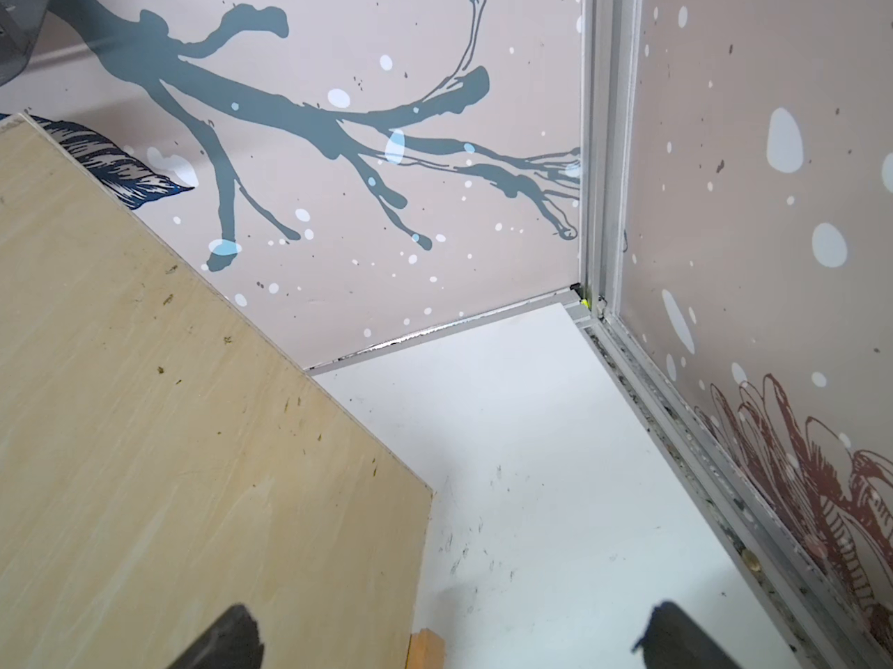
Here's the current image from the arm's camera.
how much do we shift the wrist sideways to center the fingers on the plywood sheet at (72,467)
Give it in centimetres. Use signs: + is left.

+13.9

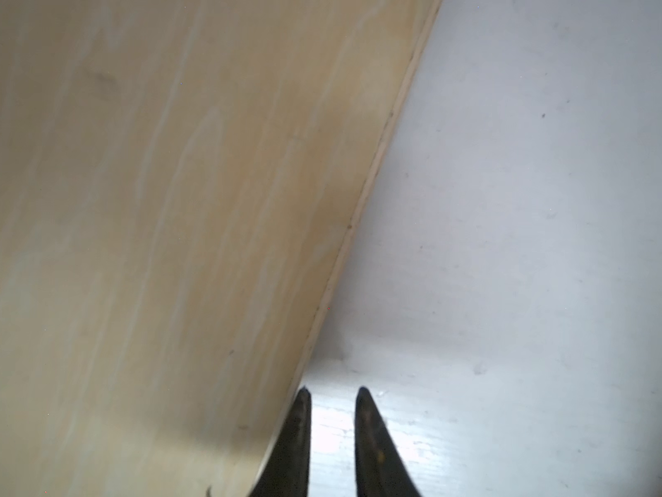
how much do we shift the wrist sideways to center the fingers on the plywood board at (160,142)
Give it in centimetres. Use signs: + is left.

+5.5

